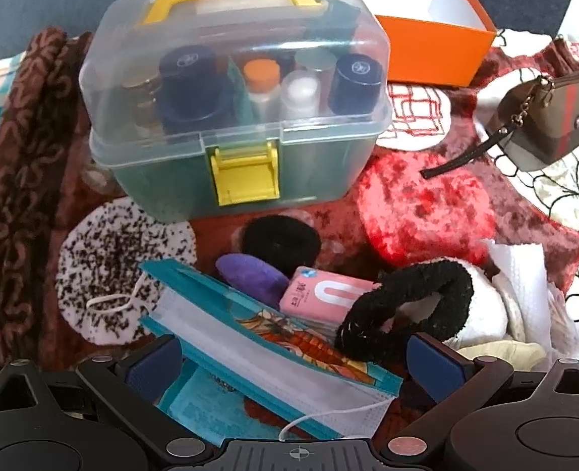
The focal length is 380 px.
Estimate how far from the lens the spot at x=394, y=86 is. ~43.9 cm
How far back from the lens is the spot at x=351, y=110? ~25.9 cm
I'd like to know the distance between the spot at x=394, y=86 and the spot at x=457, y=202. ~17.4 cm
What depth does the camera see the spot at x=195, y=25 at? ~21.1 cm
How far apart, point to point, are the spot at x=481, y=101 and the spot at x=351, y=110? ~30.1 cm
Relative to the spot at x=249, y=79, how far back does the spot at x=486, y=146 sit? ~15.2 cm
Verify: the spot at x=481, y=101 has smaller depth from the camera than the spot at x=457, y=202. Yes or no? no
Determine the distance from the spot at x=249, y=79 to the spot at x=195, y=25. ~5.2 cm
